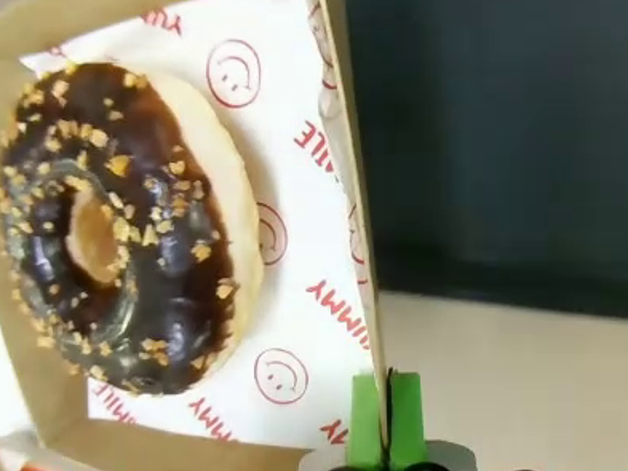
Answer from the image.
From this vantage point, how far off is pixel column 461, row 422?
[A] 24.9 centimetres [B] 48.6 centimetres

[A]

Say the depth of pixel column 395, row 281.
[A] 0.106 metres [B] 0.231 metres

[B]

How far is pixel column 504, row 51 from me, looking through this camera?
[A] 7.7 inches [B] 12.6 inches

[A]

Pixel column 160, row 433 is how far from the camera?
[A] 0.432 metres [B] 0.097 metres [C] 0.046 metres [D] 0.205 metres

[D]

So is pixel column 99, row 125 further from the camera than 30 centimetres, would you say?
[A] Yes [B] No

[B]

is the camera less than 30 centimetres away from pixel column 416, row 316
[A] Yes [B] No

[A]

